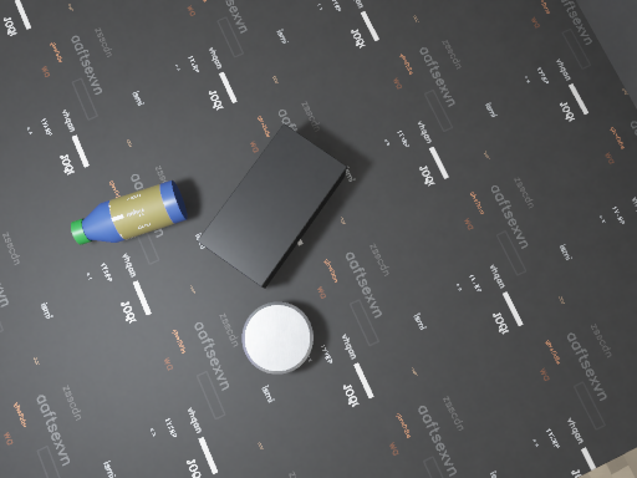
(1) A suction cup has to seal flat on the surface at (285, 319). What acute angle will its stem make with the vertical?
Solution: 0°
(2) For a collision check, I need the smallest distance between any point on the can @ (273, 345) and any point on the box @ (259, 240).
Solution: 1.9 cm
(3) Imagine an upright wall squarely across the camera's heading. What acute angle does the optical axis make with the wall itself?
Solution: 8°
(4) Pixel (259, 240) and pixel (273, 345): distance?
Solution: 12.4 cm
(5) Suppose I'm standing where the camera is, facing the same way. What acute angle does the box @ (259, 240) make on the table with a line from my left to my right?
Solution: 55°
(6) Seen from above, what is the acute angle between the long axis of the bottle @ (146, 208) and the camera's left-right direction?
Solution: 19°
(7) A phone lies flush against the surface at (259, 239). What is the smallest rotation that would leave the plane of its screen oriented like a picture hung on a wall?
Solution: 90°
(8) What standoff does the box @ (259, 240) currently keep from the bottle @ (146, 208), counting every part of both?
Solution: 3.4 cm
